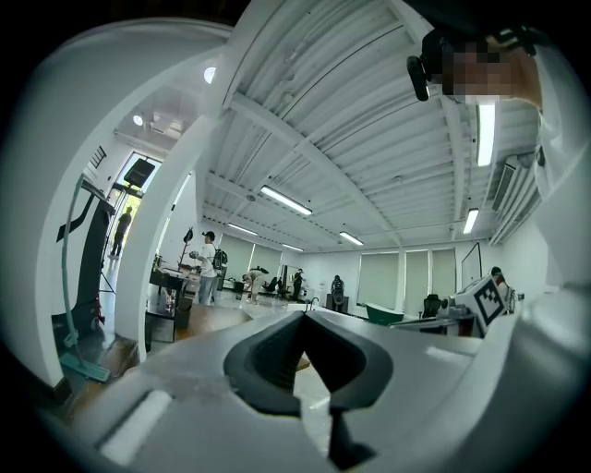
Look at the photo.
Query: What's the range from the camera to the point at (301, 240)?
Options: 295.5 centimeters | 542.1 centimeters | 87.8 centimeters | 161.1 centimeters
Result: 542.1 centimeters
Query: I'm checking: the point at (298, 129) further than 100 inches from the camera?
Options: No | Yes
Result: No
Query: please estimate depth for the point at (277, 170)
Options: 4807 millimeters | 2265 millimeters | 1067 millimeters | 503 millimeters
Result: 2265 millimeters
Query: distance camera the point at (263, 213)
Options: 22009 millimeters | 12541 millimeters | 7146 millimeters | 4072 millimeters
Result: 4072 millimeters
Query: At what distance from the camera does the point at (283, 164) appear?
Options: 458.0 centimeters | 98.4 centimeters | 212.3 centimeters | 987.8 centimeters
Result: 212.3 centimeters
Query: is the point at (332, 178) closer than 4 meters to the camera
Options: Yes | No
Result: Yes
